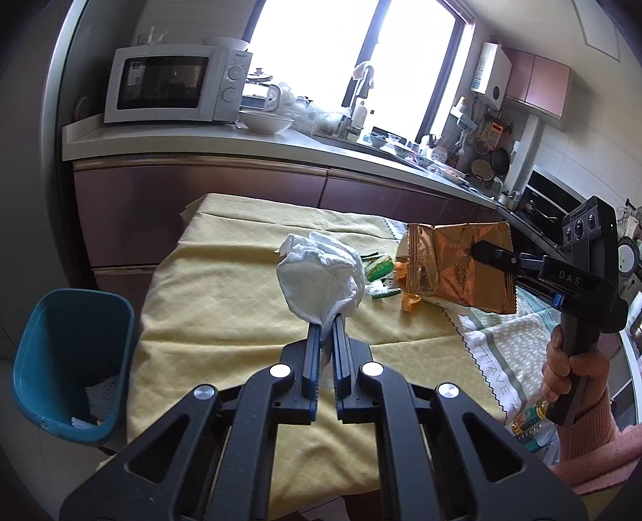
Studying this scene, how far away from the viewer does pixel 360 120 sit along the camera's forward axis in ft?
3.777

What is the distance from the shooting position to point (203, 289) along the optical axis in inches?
9.32

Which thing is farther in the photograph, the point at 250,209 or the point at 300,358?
the point at 250,209

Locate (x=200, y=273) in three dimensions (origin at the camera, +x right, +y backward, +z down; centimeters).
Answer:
(-13.7, -25.2, 1.5)

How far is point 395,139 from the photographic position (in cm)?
137.6

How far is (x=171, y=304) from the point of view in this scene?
0.204m

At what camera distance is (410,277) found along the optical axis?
215 millimetres

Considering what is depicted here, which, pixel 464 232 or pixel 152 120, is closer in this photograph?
pixel 464 232

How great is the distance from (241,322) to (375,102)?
1579 mm

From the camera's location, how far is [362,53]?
1042 mm

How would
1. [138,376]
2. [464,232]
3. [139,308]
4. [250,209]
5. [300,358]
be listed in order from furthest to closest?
[139,308] → [250,209] → [464,232] → [138,376] → [300,358]

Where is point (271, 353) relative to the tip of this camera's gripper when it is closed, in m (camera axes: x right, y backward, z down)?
(-0.045, -0.068, 0.046)

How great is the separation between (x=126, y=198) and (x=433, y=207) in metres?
1.150

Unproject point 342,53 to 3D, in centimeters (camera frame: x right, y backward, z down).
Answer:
(10.5, -101.4, -114.0)

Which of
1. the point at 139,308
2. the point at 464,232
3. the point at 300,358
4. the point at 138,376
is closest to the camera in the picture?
the point at 300,358

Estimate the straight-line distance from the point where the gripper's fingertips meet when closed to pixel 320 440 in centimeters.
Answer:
10.3

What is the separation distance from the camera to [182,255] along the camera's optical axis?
262mm

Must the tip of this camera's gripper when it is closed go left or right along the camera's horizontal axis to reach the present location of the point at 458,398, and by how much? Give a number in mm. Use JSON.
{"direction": "right", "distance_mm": 41}

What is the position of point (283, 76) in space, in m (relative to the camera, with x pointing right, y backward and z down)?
(-0.201, -0.987, -0.928)

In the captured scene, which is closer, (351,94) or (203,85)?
(203,85)

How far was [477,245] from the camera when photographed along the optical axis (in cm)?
19.1

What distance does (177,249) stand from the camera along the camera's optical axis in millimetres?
263

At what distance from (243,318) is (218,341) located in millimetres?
38

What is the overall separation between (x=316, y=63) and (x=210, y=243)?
1.252m

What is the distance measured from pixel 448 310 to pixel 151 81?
914mm

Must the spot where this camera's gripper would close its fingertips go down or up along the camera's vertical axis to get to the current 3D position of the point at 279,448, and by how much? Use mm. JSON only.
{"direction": "down", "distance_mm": 100}

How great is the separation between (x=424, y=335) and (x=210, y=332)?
24.2 centimetres
